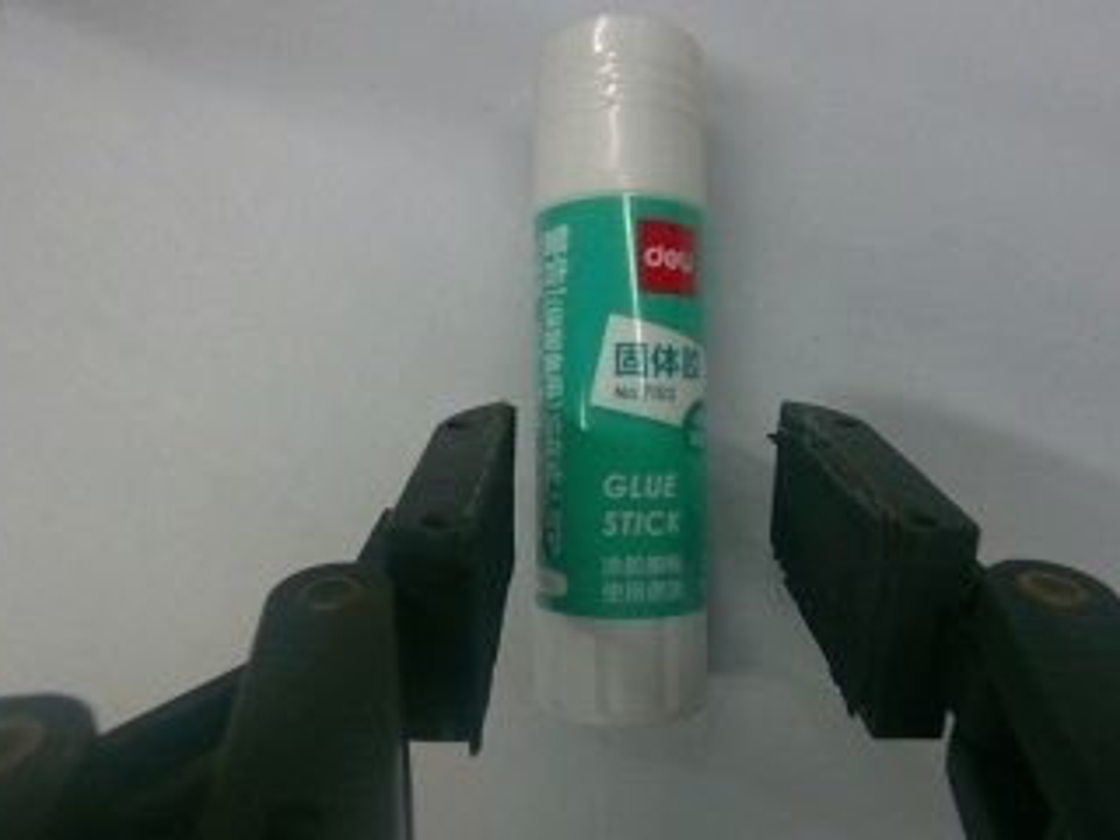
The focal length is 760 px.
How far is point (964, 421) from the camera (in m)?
0.117
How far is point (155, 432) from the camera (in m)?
0.145
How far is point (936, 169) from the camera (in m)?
0.119
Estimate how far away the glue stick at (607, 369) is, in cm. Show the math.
Physical size ≈ 2.3 cm
Edges: (537, 369), (705, 369)
Size in the image = 705 - 537 = 168 px
Distance = focal length × physical size / size in the image = 760 × 2.3 / 168 = 10.4 cm
